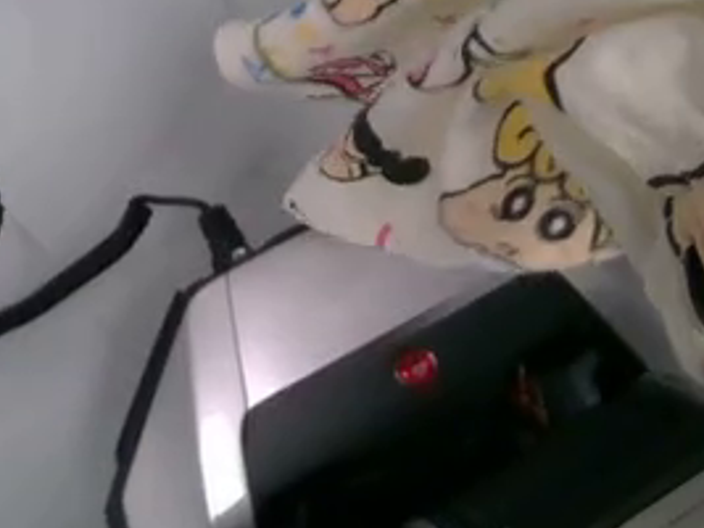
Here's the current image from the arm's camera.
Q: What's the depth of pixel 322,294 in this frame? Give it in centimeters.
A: 60.3 cm
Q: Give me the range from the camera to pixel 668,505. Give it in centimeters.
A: 37.0 cm
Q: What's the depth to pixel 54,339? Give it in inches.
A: 31.5 in
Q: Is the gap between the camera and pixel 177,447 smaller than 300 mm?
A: no
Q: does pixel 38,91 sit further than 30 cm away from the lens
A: yes
